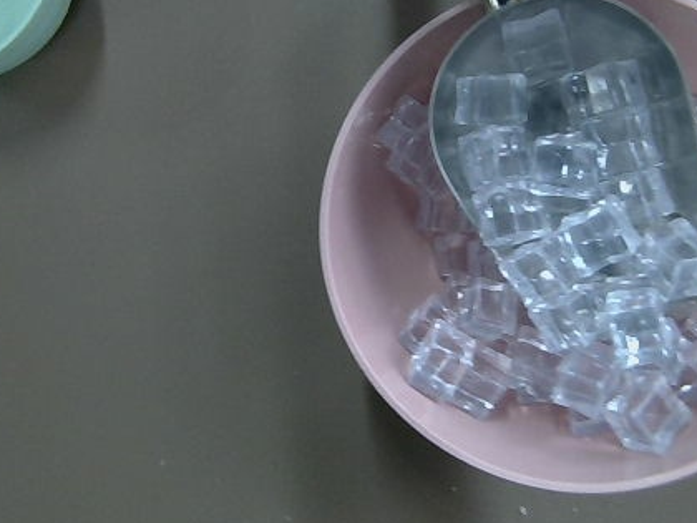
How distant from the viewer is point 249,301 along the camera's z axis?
1.365 ft

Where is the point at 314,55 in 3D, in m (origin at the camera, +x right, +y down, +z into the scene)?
(-0.019, -0.113, 0.415)

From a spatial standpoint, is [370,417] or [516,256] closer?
[516,256]

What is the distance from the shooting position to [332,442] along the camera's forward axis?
1.327ft

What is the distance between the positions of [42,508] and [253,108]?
0.811 feet

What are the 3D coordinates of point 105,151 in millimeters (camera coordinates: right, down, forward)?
(-137, -62, 435)

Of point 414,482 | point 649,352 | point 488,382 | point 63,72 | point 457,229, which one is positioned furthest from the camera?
point 63,72

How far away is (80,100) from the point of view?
44.0 centimetres

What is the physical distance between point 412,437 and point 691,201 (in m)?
0.18

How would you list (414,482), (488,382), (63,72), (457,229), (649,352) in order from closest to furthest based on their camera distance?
(649,352)
(488,382)
(457,229)
(414,482)
(63,72)

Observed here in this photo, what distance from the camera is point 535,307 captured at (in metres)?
0.31

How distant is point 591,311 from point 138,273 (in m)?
0.25

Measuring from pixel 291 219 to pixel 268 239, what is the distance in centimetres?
1.7

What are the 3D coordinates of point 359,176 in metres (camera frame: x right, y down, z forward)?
(0.005, -0.037, 0.333)

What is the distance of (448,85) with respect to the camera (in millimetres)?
308

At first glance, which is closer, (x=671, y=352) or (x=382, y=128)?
(x=671, y=352)

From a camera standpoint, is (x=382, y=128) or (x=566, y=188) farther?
(x=382, y=128)

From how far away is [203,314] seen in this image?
0.42m

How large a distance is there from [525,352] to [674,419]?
0.211ft

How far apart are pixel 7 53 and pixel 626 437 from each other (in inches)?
13.67

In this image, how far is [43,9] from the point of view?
0.39 meters

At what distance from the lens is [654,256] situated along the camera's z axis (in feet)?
0.97

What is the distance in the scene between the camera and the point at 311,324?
409mm
